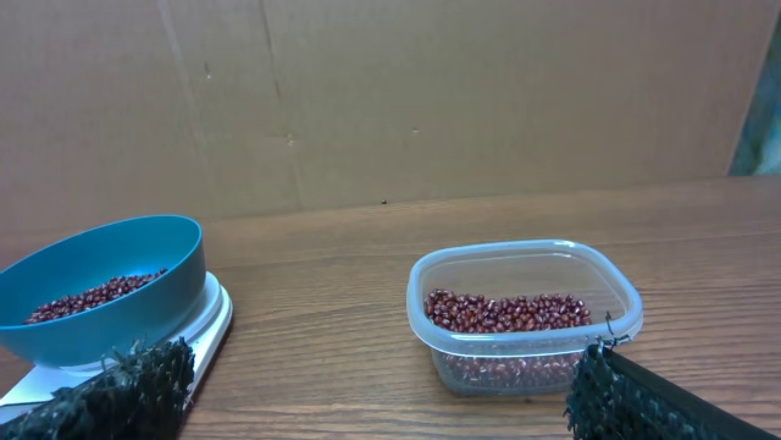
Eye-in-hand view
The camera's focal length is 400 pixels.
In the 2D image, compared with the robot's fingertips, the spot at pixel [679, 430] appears lower.
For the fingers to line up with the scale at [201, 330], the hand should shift 17.0 cm to the left.
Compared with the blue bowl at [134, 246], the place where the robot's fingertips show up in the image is lower.
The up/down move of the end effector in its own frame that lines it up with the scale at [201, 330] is 17.1 cm down.
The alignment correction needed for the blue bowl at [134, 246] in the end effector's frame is 26.5 cm to the left and 12.6 cm down.
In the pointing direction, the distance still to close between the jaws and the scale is 21.1 cm.
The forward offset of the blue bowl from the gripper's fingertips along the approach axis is 28.8 cm.
